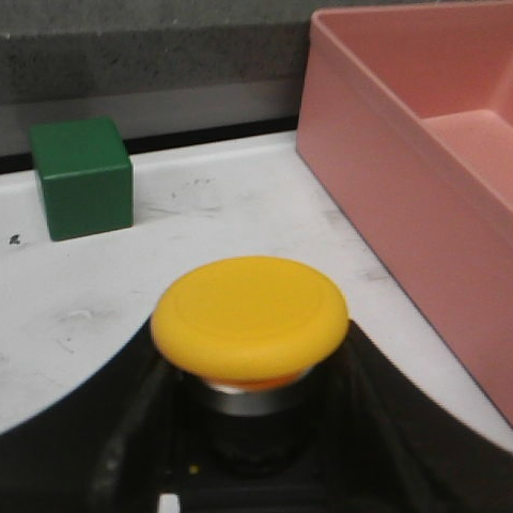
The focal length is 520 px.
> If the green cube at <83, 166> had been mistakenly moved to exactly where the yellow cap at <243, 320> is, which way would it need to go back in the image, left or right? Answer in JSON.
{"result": "left"}
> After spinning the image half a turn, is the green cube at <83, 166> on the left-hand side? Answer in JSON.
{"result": "no"}
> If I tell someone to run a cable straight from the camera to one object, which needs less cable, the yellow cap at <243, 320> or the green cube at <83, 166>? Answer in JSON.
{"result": "the yellow cap"}
